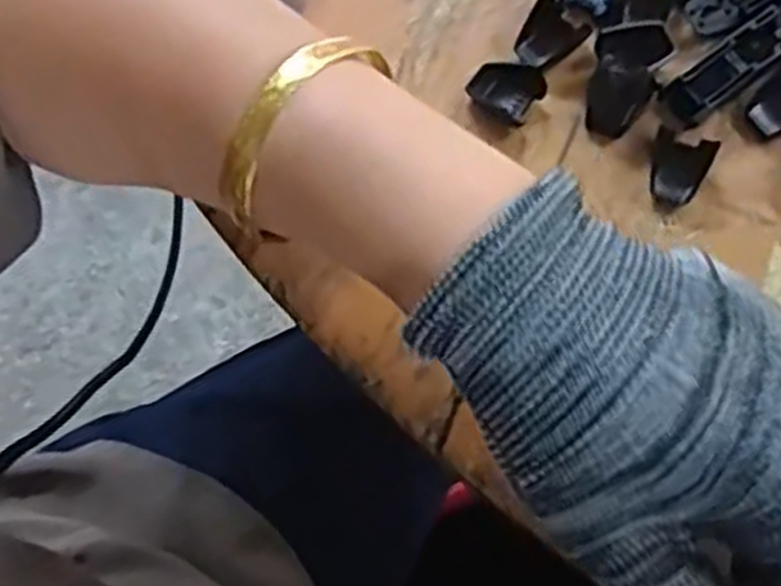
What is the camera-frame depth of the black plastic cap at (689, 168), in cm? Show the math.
Edge pixels: (684, 140), (664, 210)
Actual size parallel to the image plane ≈ 2.3 cm
Size in the image = √((684 - 664)² + (210 - 140)²) = 73 px
Focal length ≈ 950 px
Distance = focal length · actual size / size in the image = 950 · 2.3 / 73 = 29.9 cm
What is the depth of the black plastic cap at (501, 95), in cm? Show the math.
Edge pixels: (465, 92), (547, 92)
Actual size parallel to the image plane ≈ 2.6 cm
Size in the image = 547 - 465 = 82 px
Distance = focal length · actual size / size in the image = 950 · 2.6 / 82 = 30.1 cm
